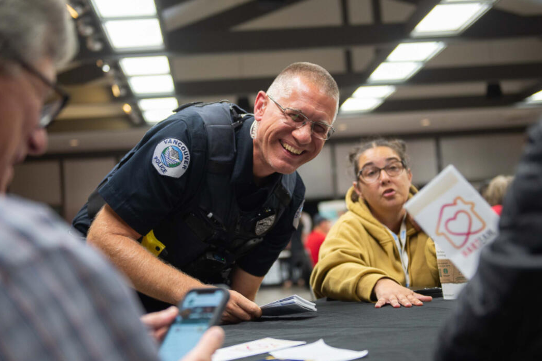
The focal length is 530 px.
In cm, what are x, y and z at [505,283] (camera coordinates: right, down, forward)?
(25, 11, 57)

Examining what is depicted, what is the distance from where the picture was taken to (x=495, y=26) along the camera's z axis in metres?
4.87

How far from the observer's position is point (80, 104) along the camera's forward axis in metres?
7.05

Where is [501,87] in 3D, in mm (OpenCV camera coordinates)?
(3547, -1430, 8194)

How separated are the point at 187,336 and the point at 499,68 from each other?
7031 mm

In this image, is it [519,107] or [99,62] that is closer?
[99,62]

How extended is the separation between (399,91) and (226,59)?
106 inches

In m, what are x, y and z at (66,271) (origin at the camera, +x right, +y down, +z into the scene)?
(-0.17, 0.08, 0.45)

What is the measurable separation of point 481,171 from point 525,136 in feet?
3.39

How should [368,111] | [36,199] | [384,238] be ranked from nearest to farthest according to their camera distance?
[384,238]
[368,111]
[36,199]

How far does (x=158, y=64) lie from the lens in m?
5.04

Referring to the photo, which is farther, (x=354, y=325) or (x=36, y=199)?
(x=36, y=199)

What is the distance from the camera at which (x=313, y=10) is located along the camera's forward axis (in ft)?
21.7

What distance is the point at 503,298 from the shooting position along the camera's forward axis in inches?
22.6

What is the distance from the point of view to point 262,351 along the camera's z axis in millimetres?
1049

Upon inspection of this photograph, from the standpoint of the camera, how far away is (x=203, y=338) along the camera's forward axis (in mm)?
729

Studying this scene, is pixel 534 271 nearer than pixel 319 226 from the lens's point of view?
Yes

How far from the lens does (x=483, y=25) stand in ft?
16.0

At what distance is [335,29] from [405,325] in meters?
4.12

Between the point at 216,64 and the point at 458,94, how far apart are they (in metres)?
3.81

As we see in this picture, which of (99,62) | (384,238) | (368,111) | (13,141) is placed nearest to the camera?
(13,141)

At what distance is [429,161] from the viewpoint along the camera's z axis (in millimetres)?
10243

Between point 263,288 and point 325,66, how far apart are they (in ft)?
15.5
